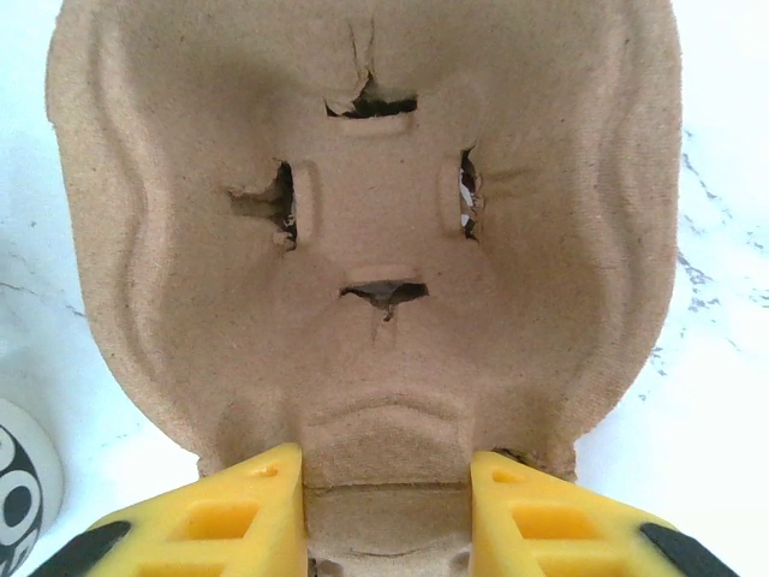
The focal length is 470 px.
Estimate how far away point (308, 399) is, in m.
0.09
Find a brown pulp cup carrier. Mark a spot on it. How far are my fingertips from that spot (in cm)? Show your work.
Where the fingertips would meet: at (387, 475), depth ≈ 9.3 cm
Brown pulp cup carrier: at (294, 277), depth ≈ 11.6 cm
Forward = object depth − fingertip depth = 11.6 − 9.3 = 2.3 cm
Right of the fingertips ≈ -2.2 cm
Down from the fingertips ≈ -4.0 cm
Total distance = √(forward² + right² + down²) = √(2.3² + (-2.2)² + (-4.0)²) = 5.1 cm
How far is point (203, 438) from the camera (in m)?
0.09
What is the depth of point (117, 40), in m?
0.08
